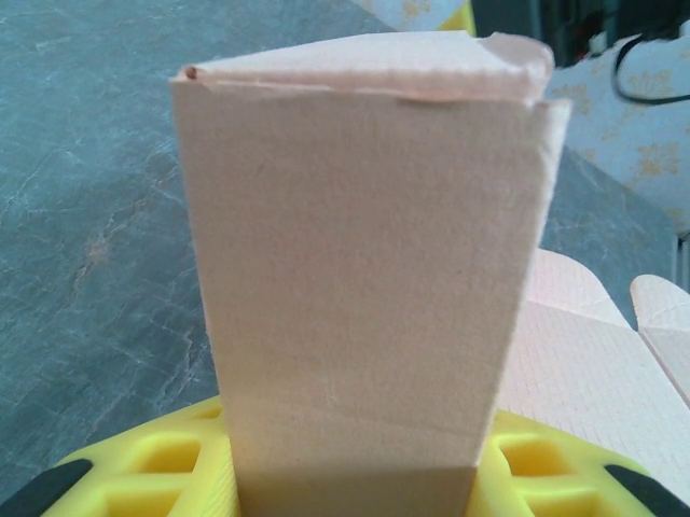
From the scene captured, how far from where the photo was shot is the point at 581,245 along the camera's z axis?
0.429 meters

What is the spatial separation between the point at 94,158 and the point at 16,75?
9.6 centimetres

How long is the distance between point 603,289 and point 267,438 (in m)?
0.406

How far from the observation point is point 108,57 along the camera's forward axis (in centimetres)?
34.8

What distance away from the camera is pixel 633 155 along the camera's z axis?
22.31 inches

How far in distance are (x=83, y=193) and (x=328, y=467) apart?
0.844 ft

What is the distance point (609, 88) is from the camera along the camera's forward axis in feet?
1.800

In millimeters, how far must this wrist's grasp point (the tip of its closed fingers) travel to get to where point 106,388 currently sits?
151

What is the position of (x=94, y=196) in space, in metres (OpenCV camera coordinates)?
(-0.151, -0.039, 0.258)

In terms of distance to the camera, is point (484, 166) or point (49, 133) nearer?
point (484, 166)

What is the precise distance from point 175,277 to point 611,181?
571 millimetres

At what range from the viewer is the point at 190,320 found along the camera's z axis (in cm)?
23.0

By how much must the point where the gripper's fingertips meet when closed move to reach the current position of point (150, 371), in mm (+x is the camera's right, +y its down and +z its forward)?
(-94, 20, 113)

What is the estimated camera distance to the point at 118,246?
9.56 inches

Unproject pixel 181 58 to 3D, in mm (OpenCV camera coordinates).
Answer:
(-145, -184, 386)

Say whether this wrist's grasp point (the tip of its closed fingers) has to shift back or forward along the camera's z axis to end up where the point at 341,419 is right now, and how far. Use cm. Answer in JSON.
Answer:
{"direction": "back", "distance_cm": 3.4}

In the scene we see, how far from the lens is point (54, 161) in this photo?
0.866ft

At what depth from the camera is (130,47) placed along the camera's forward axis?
36.9cm

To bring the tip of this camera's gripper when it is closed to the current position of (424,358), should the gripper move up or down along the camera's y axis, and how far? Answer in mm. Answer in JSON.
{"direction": "up", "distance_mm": 22}

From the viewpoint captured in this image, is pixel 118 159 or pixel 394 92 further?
pixel 118 159

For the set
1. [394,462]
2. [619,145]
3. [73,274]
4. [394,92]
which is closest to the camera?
[394,92]

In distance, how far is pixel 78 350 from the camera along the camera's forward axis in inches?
7.89

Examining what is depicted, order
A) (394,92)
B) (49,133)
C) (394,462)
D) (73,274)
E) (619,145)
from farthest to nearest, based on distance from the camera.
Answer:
(619,145)
(49,133)
(73,274)
(394,462)
(394,92)

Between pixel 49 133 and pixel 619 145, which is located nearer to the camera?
pixel 49 133

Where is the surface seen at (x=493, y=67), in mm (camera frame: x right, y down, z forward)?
(15, -18, 40)

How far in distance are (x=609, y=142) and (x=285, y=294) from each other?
2.182 feet

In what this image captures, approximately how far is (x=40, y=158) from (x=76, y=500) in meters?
0.274
